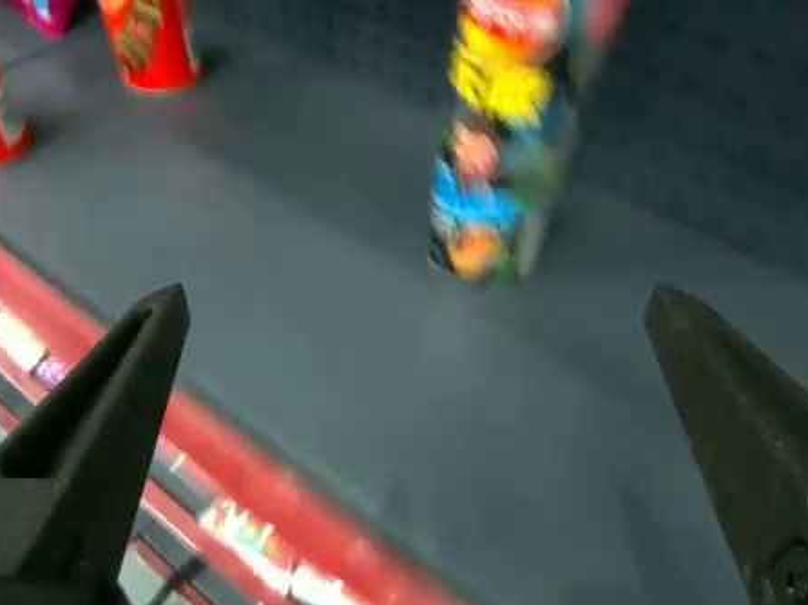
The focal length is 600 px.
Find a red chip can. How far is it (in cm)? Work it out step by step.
Location: (142, 55)
Edge pixels: (112, 50), (190, 35)
Apparent size = √((190 − 112)² + (50 − 35)²) = 79 px
Physical size ≈ 6.0 cm
Depth = focal length × physical size / apparent size = 600 × 6.0 / 79 = 45.6 cm
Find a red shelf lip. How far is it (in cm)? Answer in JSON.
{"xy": [392, 587], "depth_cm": 25.5}
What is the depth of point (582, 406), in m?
0.309
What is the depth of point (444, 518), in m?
0.268
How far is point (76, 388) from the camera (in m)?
0.091
